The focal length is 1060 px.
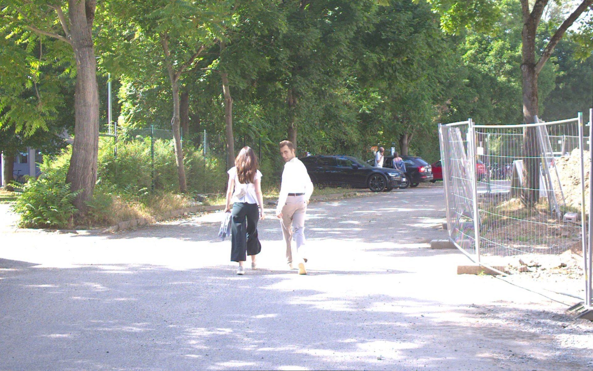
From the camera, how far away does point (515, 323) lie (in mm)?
10067

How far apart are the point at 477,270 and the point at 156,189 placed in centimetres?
1399

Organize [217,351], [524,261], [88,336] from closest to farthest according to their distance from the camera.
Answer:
[217,351] < [88,336] < [524,261]

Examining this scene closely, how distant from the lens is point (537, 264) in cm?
1454

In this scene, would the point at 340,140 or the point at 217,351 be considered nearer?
the point at 217,351

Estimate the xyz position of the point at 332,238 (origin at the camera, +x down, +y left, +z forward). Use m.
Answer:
(1.03, -0.69, 19.32)

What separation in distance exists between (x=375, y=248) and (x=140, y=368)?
32.9ft

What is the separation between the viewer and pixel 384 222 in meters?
22.7

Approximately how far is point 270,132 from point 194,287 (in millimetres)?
29257

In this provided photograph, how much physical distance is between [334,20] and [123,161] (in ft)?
34.4

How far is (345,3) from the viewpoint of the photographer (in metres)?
32.6

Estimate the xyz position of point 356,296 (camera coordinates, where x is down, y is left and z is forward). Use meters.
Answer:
(1.27, -0.70, 11.86)

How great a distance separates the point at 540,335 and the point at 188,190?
60.2ft

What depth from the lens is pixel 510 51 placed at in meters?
69.1

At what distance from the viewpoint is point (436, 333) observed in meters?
9.46

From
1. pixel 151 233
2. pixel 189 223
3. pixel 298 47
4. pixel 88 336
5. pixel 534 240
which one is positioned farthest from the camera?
pixel 298 47

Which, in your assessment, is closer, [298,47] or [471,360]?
[471,360]

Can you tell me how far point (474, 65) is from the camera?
68.2 metres

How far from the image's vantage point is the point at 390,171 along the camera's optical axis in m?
42.1

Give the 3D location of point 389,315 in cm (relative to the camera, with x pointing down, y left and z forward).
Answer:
(132, -95, 1058)

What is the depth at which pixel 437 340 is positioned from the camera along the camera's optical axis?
910 centimetres

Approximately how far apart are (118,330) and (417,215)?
50.8 feet

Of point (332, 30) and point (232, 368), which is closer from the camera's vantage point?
point (232, 368)
